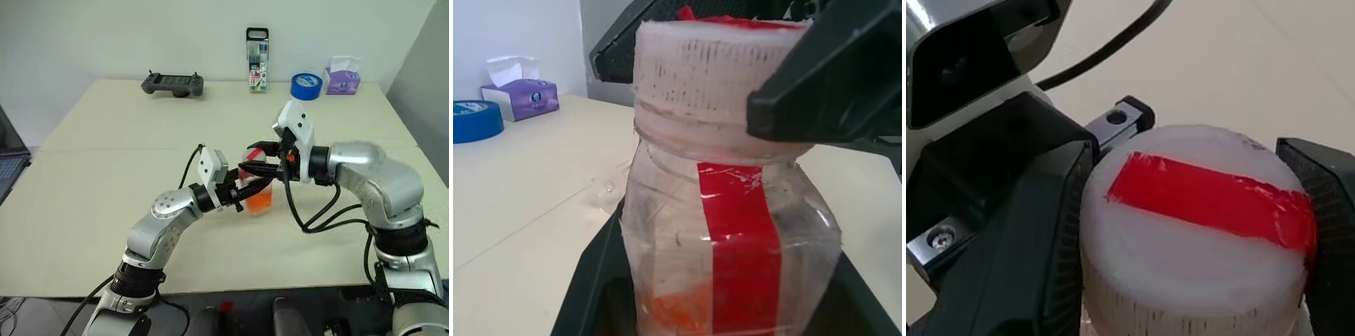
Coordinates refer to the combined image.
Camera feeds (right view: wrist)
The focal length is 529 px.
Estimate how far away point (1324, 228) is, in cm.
7.8
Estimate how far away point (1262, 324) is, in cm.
7.5
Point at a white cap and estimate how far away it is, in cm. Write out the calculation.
Position in the image: (1191, 281)
Opposite edges: (1082, 254), (1311, 254)
Size in the image = 1311 - 1082 = 229 px
Actual size ≈ 3.4 cm
Depth = focal length · actual size / size in the image = 529 · 3.4 / 229 = 7.9 cm
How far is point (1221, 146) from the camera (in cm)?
8.9
